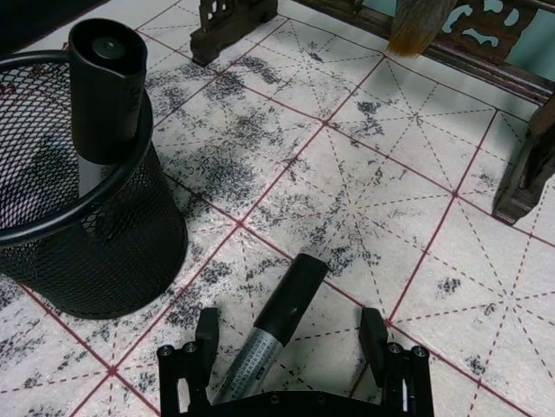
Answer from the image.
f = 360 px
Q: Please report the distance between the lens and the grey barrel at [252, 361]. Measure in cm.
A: 16.1 cm, roughly.
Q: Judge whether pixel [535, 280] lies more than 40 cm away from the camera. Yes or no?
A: no
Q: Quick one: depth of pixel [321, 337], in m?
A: That's 0.182 m.
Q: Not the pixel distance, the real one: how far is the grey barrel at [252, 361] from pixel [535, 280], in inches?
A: ~6.5 in
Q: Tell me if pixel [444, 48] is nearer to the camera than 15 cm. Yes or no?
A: no
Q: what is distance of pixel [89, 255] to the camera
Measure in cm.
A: Pixel [89, 255] sits about 13.5 cm away.
